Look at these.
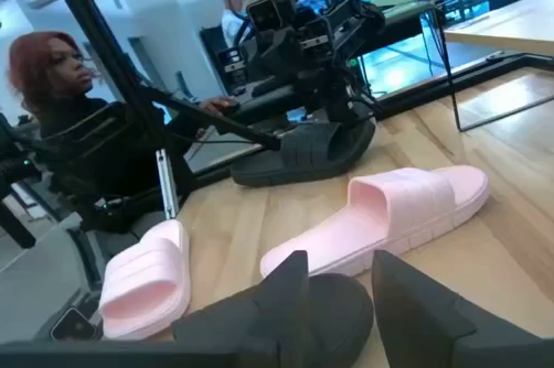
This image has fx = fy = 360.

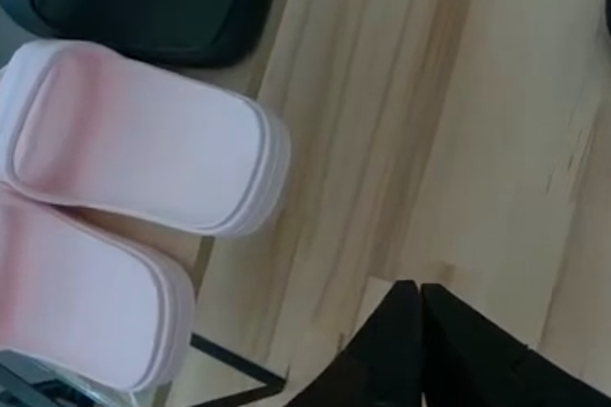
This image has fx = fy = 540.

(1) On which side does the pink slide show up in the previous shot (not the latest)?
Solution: left
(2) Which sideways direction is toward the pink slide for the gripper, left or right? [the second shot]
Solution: left
